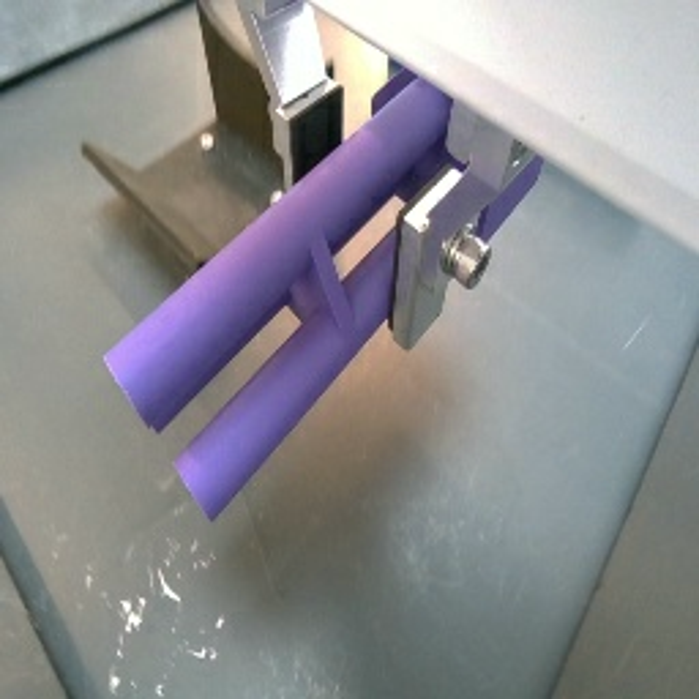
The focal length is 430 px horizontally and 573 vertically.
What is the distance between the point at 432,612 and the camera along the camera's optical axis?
17.3 centimetres

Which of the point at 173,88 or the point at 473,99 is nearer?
the point at 473,99

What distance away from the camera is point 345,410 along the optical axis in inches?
8.55

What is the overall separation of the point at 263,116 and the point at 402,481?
0.667 feet

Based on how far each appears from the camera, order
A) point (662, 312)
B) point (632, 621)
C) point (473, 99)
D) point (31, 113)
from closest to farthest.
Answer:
1. point (473, 99)
2. point (632, 621)
3. point (662, 312)
4. point (31, 113)

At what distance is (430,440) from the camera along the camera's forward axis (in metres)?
0.209

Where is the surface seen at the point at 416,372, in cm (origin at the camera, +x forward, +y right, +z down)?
(22.8, 4.0, 0.9)

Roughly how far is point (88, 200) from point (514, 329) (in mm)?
289

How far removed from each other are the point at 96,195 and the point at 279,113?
22.9cm

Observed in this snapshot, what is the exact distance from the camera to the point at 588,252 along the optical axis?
0.888ft

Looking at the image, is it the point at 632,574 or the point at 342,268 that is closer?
the point at 632,574

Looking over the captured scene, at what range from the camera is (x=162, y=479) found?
20.0 cm

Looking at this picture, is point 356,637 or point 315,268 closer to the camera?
point 315,268

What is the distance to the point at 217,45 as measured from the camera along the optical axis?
28.6cm

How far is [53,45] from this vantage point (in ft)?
1.233

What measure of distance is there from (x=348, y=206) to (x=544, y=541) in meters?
0.147

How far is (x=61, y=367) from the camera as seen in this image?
0.230m

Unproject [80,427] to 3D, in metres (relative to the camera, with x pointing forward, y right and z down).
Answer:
(0.213, -0.131, 0.029)

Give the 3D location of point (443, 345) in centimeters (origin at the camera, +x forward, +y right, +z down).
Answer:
(23.6, 5.7, -0.2)

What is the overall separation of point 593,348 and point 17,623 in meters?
0.283

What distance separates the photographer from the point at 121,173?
256 mm

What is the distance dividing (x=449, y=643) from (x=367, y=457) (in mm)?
68

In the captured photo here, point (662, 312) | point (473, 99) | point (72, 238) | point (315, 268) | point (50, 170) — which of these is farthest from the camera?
point (50, 170)
